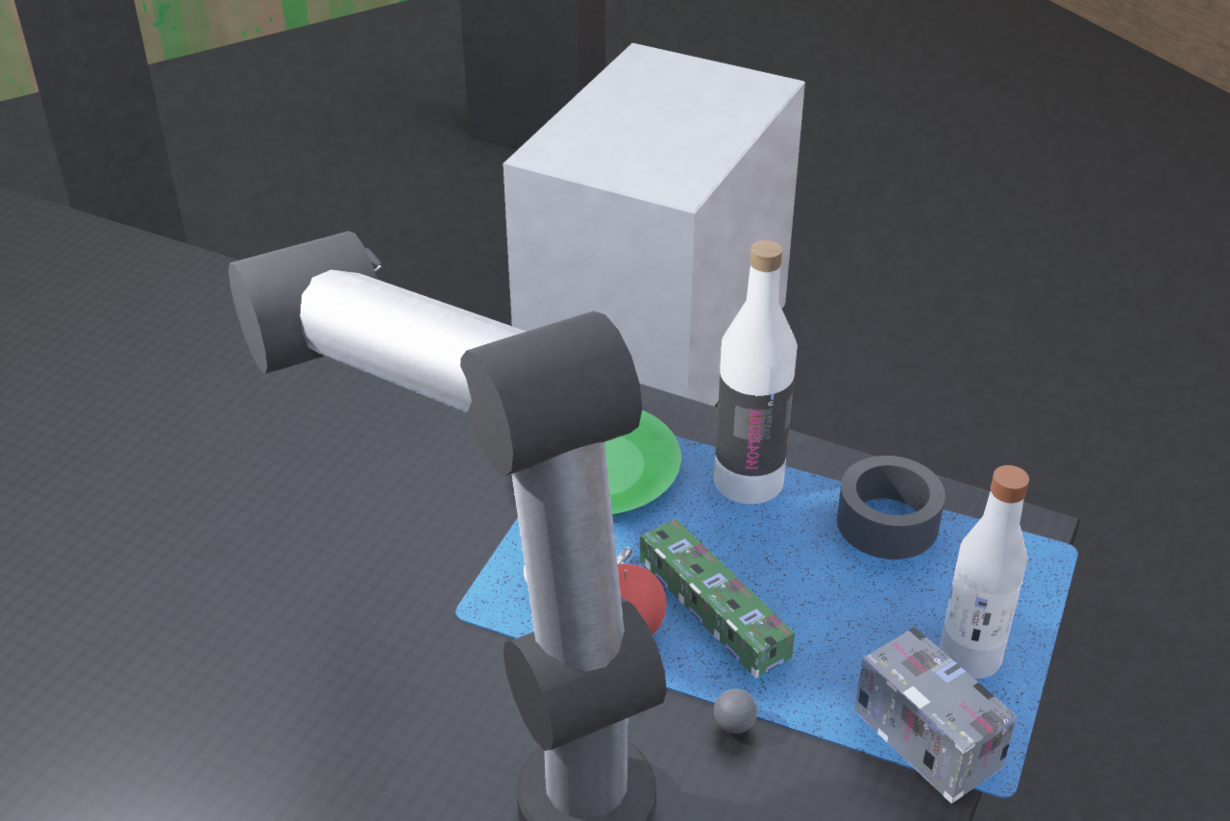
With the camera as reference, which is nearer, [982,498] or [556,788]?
[556,788]

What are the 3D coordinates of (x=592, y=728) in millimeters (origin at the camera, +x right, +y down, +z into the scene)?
(-18, 247, 1166)

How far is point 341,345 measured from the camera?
1143mm

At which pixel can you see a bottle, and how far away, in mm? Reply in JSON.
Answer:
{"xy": [755, 387], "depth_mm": 1499}

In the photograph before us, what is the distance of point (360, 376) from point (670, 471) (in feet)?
1.33

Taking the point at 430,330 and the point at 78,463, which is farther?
the point at 78,463

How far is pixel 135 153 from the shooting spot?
2.93 m

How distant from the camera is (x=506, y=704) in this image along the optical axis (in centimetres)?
139.7

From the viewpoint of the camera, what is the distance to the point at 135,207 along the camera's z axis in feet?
9.77

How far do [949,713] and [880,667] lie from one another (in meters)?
0.07

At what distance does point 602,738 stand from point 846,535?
0.46m

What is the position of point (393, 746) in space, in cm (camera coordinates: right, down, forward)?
(-20.1, 30.5, 135.9)

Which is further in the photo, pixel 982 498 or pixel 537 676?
pixel 982 498

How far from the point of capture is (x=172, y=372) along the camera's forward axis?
5.835 ft

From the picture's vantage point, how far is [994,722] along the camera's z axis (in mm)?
1283

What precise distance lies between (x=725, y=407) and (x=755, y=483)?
0.10m

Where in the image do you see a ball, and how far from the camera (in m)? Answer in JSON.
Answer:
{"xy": [735, 710], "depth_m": 1.343}

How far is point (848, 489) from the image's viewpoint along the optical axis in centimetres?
154.8

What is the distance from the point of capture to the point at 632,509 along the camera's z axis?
1.57m
